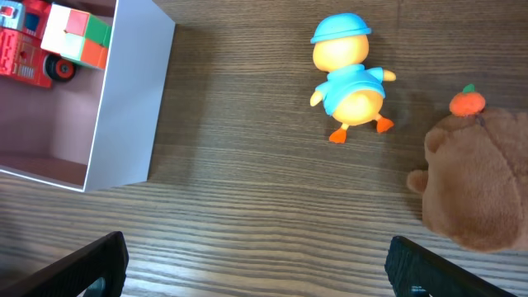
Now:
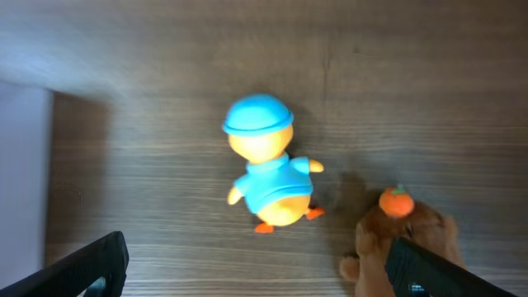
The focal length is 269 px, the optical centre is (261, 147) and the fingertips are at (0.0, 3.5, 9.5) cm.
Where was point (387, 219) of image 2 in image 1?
[457, 118]
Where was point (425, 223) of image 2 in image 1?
[497, 115]
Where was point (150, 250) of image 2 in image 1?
[235, 154]
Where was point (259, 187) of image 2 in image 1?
[338, 86]
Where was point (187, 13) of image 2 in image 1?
out of view
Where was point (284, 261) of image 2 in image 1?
[353, 172]
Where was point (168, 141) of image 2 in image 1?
[260, 62]
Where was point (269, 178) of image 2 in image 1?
[348, 77]
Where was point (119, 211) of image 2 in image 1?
[215, 120]
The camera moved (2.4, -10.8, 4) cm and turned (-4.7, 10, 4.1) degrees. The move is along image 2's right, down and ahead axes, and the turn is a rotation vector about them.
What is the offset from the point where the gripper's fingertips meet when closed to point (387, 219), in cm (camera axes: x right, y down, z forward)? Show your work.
Match in image 1: (457, 118)
Lens distortion: small
Without the rotation = (457, 118) rotated by (4.7, -10, -4.1) degrees = (392, 88)
Shift in y = 88 − 219 = -131 px
Pixels from centre = 88 − 147 = -59 px
Depth = (focal length × move down − pixels from centre × move ahead) / shift = (269 × (-10.8) − (-59) × 4) / (-131) = (-2905.2 − (-236)) / (-131) = -2669.2 / (-131) = 20.4 cm
Right of the camera = (x − centre x) × depth / focal length = (387 − 261) × 20.4 / 269 = 9.6 cm
Down from the camera = (y − centre y) × depth / focal length = (219 − 147) × 20.4 / 269 = 5.5 cm
From the fingertips = (right, down, depth) − fingertips = (9.6, 5.5, 20.4) − (0.0, 3.5, 9.5) = (9.6, 2.0, 10.9) cm
Between the fingers? no
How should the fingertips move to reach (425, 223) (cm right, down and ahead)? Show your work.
Match in image 1: (497, 115)
Lens distortion: small
Without the rotation = (497, 115) rotated by (4.7, -10, -4.1) degrees = (424, 84)
Shift in y = 84 − 223 = -139 px
Pixels from centre = 84 − 147 = -63 px
Depth = (focal length × move down − pixels from centre × move ahead) / shift = (269 × (-10.8) − (-63) × 4) / (-139) = (-2905.2 − (-252)) / (-139) = -2653.2 / (-139) = 19.1 cm
Right of the camera ≈ 11.8 cm
Down from the camera ≈ 5.4 cm
From the fingertips = (right, down, depth) − fingertips = (11.8, 5.4, 19.1) − (0.0, 3.5, 9.5) = (11.8, 1.9, 9.6) cm
Between the fingers? no
